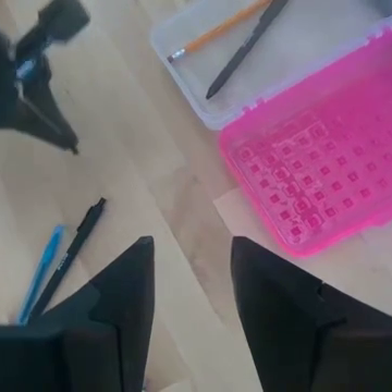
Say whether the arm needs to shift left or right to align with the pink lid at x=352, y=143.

right

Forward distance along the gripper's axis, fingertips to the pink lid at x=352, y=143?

around 22.0 cm

